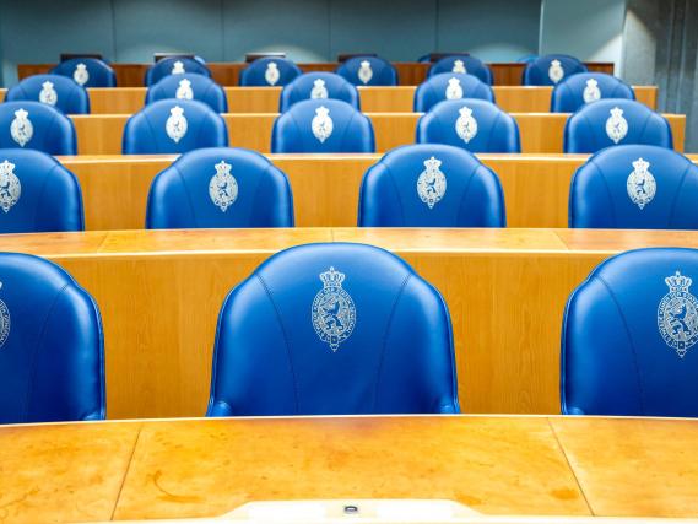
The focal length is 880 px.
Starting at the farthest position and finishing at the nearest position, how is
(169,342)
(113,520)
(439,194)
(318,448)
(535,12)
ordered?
(535,12) > (439,194) > (169,342) > (318,448) > (113,520)

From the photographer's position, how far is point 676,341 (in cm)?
185

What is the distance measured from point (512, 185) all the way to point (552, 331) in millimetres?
1589

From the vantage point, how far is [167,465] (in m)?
1.31

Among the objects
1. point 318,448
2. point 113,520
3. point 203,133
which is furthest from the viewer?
point 203,133

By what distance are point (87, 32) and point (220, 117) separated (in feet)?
30.3

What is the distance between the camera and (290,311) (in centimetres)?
184

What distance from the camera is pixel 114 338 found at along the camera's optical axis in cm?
237

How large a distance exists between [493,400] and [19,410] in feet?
4.12

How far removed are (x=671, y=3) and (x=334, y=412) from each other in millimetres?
8996

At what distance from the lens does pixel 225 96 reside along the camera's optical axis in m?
6.27

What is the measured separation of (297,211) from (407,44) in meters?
9.85

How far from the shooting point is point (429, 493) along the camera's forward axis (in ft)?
4.08

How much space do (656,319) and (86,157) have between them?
2791 mm

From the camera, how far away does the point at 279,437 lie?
4.59ft

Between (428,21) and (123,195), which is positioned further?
(428,21)

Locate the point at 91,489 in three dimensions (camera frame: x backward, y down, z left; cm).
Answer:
(-124, 32, 37)

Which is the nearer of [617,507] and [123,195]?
[617,507]

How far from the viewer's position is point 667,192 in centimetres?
307

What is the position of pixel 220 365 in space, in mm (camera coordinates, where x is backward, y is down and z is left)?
(-1808, 213, 266)

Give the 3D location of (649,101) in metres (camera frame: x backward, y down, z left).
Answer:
(-7.22, -1.31, -2.45)

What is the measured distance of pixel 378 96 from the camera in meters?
6.96

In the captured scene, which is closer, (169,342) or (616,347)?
(616,347)
